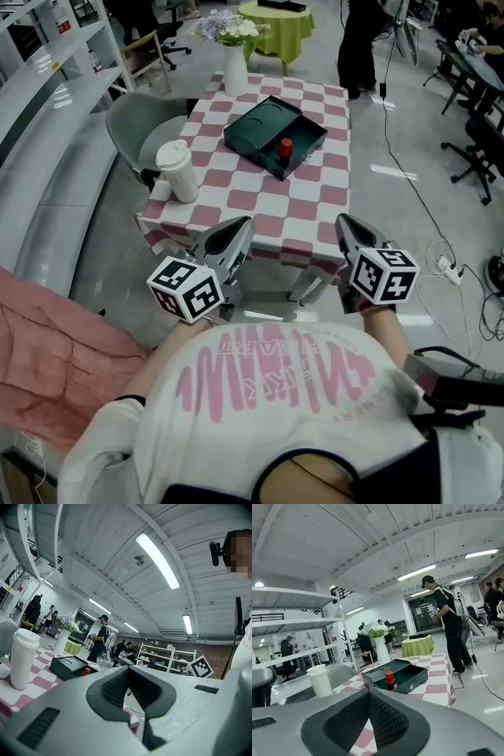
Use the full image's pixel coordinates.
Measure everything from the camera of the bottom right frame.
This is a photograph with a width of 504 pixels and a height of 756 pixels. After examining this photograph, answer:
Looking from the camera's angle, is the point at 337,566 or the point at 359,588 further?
the point at 359,588

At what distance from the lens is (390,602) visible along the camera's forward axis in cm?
509.5

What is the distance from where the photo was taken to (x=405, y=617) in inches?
191.40

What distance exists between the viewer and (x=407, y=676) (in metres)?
0.534

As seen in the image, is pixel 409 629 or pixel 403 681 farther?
pixel 409 629

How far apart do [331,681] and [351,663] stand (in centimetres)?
102.8

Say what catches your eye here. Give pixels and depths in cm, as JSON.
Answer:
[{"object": "person", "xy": [450, 627], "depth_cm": 147.9}, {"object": "pink-and-white checked tabletop", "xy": [437, 677], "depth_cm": 45.1}, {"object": "white lidded cup", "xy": [319, 681], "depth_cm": 37.3}, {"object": "red-capped bottle", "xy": [390, 680], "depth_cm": 38.6}, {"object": "open dark box", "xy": [407, 674], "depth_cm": 53.6}]

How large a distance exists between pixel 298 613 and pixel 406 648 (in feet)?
18.291

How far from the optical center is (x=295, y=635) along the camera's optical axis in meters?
4.486

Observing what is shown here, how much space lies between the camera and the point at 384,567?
3.145m

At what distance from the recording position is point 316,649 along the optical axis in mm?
1312

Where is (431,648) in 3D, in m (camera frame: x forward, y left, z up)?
(1.858, -1.005, -0.337)

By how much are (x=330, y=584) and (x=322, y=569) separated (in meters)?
0.442

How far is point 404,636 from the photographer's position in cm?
495.3

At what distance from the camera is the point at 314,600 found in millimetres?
1647

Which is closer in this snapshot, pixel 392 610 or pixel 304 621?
pixel 304 621

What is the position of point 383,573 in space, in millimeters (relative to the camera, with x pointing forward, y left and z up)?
(3440, -199, 1974)

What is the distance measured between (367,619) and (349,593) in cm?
166.1
